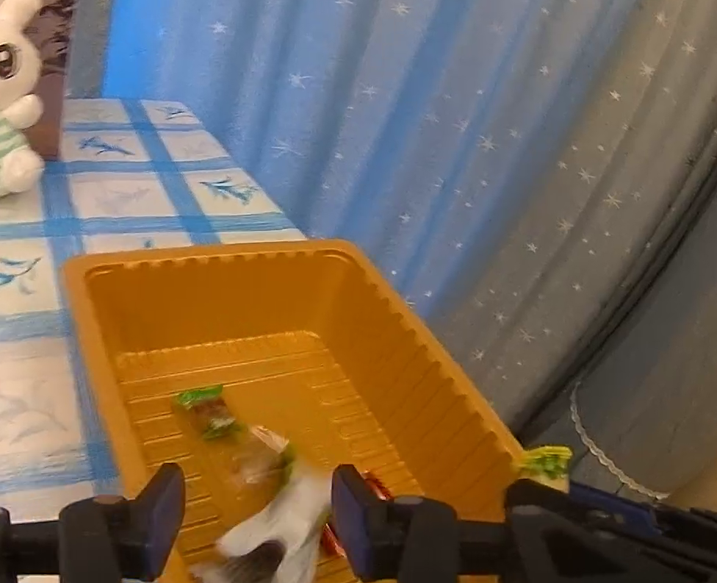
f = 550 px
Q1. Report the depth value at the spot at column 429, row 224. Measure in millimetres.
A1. That's 995 mm.

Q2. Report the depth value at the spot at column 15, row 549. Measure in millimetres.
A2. That's 74 mm.

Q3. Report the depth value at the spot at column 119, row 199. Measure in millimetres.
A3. That's 457 mm.

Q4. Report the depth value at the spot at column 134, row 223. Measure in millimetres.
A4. That's 434 mm.

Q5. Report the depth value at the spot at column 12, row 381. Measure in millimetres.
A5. That's 275 mm.

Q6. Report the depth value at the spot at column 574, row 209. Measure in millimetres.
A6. That's 1053 mm.

